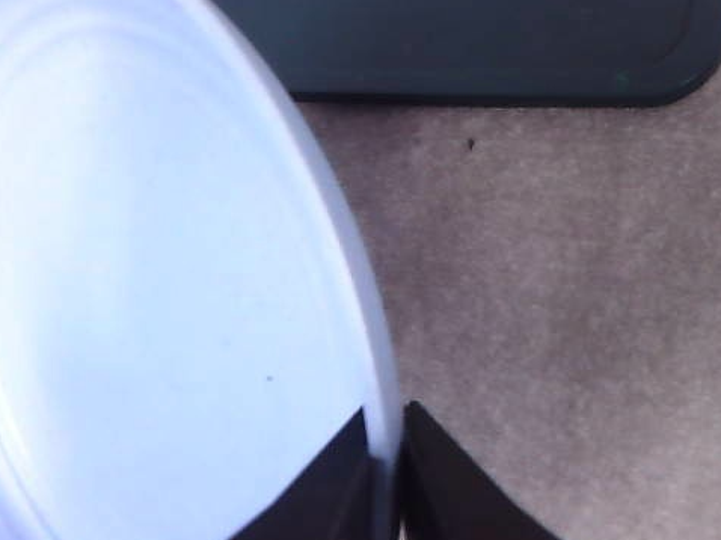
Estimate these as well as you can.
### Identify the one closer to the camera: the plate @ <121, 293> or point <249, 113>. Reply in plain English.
Point <249, 113> is closer to the camera.

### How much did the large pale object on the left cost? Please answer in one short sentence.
The photo does not show what it cost, so I cannot tell.

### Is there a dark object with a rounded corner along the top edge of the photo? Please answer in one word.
Yes

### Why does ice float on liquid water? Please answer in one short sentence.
Ice floats because it is less dense than liquid water.

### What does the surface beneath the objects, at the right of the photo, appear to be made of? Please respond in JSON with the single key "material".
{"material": "stone or concrete, or a laminate resembling it"}

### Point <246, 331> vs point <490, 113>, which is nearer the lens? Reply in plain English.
The closer one is point <246, 331>.

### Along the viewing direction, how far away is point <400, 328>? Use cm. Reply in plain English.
Its depth is about 26.5 cm.

